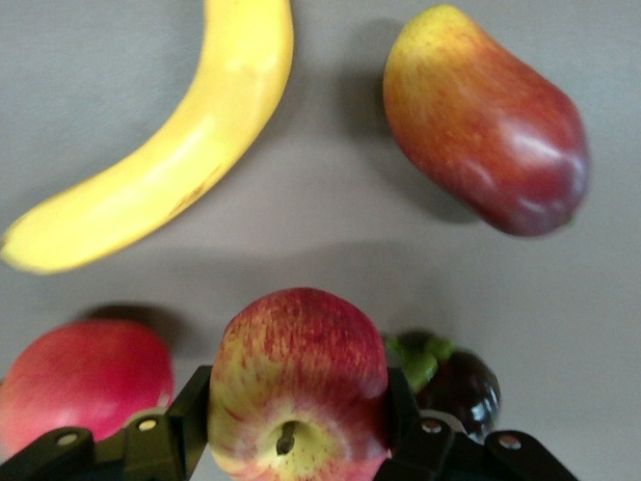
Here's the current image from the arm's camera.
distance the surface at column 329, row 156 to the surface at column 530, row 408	9.3 inches.
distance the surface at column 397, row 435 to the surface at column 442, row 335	5.8 inches.
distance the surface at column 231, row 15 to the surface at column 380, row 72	3.1 inches.
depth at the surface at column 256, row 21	6.5 inches.
